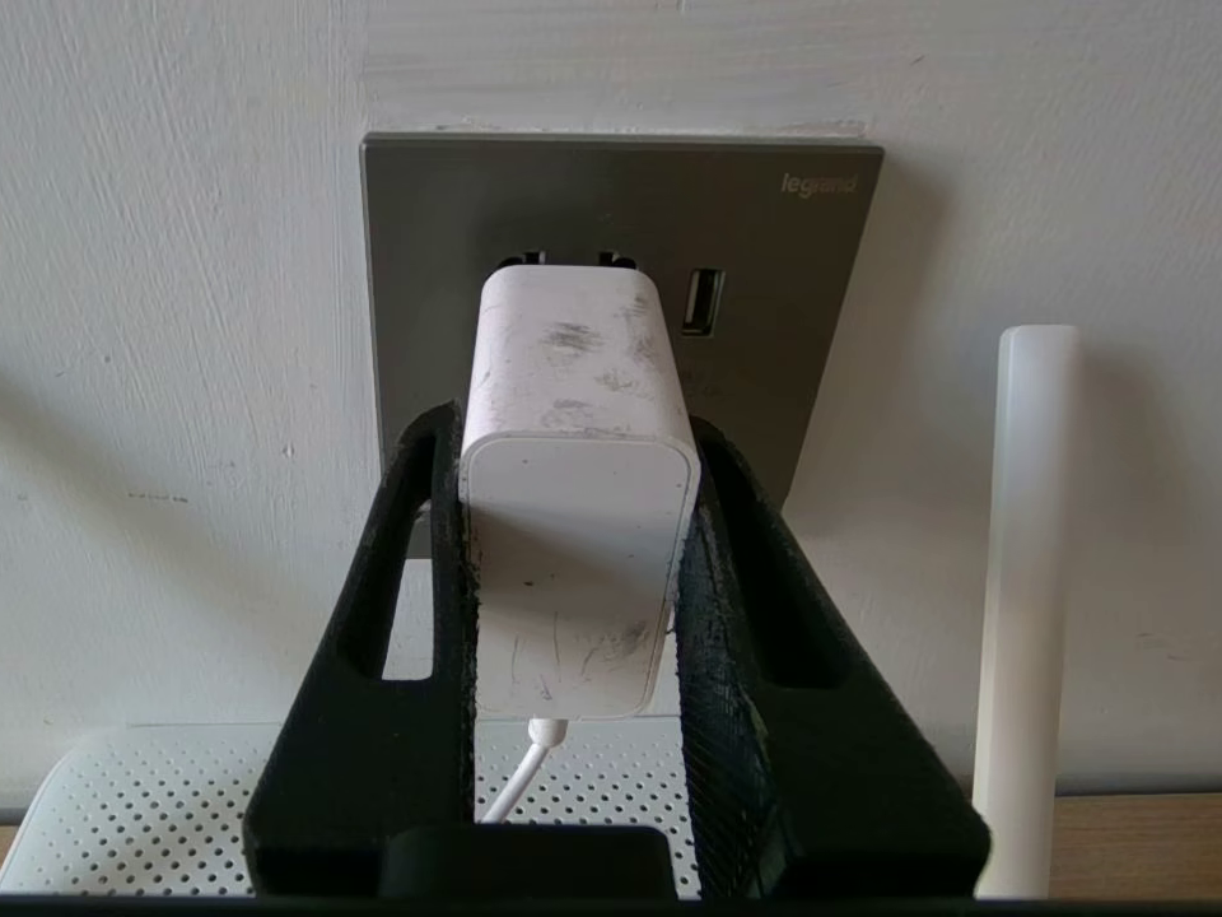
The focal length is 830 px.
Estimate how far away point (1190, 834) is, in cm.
22.8
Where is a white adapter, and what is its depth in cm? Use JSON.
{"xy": [578, 469], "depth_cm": 10.1}
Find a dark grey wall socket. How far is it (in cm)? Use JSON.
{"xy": [731, 214], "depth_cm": 14.5}
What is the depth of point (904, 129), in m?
0.147
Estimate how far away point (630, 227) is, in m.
0.146
